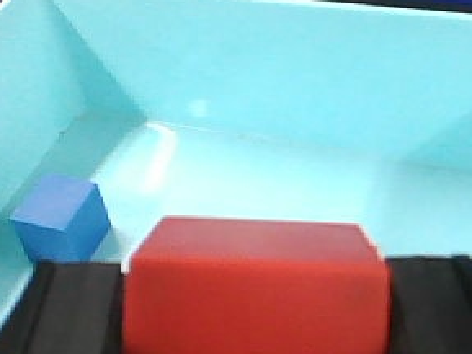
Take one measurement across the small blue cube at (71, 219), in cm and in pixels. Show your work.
True size ≈ 5.2 cm
Edges: (10, 219), (108, 219)
Size in pixels = 108 - 10 = 98 px
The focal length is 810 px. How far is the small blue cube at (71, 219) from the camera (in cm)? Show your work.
Depth = focal length × true size / size in pixels = 810 × 5.2 / 98 = 43.0 cm
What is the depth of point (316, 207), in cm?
45.0
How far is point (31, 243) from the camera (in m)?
0.427
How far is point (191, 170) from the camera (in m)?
0.485
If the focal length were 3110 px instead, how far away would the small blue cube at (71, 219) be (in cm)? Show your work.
Depth = focal length × true size / size in pixels = 3110 × 5.2 / 98 = 165.0 cm
